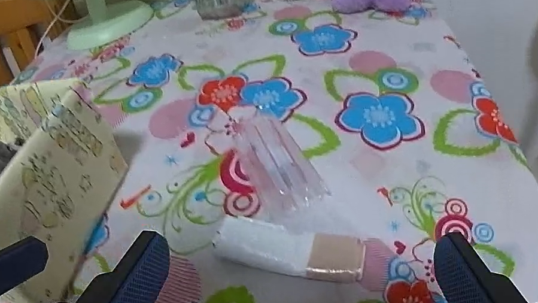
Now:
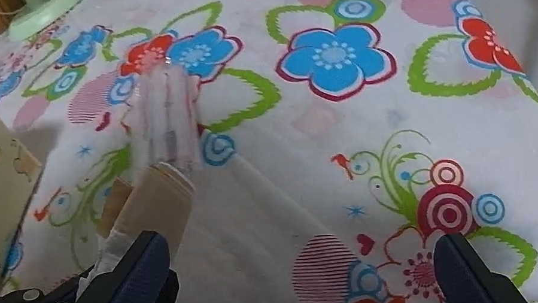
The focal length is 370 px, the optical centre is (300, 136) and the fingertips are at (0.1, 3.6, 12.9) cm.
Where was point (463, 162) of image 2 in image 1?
[467, 201]
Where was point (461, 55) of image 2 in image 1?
[472, 126]
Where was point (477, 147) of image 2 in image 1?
[478, 192]
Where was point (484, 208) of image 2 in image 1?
[480, 232]
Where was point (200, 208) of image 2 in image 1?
[281, 213]
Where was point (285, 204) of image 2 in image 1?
[344, 216]
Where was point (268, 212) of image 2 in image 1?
[332, 221]
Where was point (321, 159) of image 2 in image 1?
[369, 189]
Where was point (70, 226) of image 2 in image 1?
[162, 218]
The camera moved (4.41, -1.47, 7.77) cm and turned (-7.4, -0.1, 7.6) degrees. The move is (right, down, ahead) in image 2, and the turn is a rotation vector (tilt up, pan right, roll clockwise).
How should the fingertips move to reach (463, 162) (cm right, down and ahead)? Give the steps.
Same point in image 1: (467, 201)
Lens distortion: too large to triangulate
Depth by eye ≈ 17.8 cm
Right of the camera ≈ 8.4 cm
Down from the camera ≈ 1.4 cm
From the fingertips = (right, down, depth) - fingertips = (8.4, 1.4, 17.8) - (0.1, 3.6, 12.9) = (8.3, -2.2, 4.9) cm
If I closed now, would that point be between the fingertips? no
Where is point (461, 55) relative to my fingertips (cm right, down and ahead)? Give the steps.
Same point in image 1: (472, 126)
Lens distortion: too large to triangulate
Depth by eye ≈ 23.2 cm
Right of the camera ≈ 11.0 cm
Down from the camera ≈ -5.5 cm
From the fingertips = (right, down, depth) - fingertips = (11.0, -5.5, 23.2) - (0.1, 3.6, 12.9) = (10.9, -9.1, 10.3) cm
If I closed now, would that point be between the fingertips? no
